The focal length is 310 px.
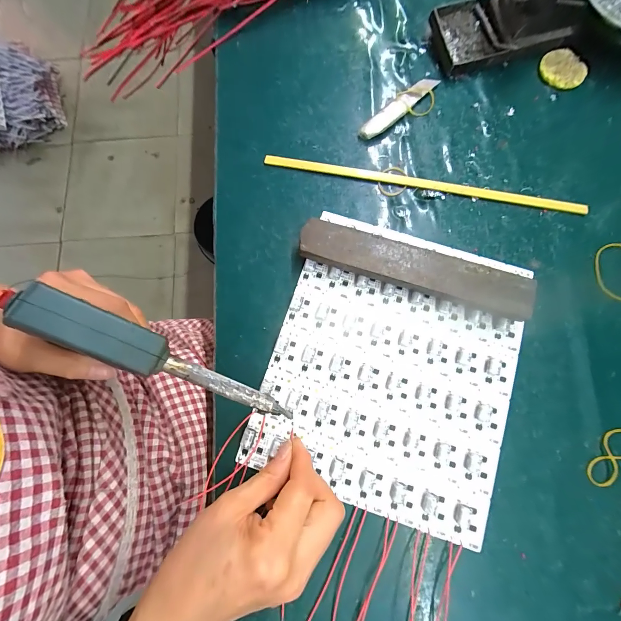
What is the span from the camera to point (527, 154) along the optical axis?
319mm

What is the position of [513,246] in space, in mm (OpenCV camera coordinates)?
(192, -61, 296)

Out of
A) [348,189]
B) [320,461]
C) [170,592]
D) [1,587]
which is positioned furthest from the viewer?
[348,189]

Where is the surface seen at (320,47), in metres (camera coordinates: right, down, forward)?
(0.012, -0.299, 0.356)

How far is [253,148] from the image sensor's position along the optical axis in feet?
1.058

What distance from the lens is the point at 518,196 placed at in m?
0.306

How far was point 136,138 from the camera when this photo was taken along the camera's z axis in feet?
3.843

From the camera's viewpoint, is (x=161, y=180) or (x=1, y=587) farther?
(x=161, y=180)

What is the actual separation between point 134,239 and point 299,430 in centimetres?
110.5

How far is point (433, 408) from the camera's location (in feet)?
0.869

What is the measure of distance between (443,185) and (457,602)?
35.4cm

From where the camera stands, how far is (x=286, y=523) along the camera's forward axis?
18.6 cm

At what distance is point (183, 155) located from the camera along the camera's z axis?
1.125 metres

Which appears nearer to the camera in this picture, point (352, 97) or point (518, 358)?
point (518, 358)

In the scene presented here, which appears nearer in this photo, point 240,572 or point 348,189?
point 240,572

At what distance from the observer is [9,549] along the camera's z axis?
0.500 feet

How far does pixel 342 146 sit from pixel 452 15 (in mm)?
191

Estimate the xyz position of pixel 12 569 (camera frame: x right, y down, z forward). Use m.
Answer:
(-0.144, 0.125, 0.151)

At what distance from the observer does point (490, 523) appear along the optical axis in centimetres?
25.0

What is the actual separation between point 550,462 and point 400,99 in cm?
37.0

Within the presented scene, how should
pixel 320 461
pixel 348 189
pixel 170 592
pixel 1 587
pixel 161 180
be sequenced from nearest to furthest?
pixel 1 587 → pixel 170 592 → pixel 320 461 → pixel 348 189 → pixel 161 180

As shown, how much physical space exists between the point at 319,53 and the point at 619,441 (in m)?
0.480

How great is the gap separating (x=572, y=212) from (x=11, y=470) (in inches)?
18.46
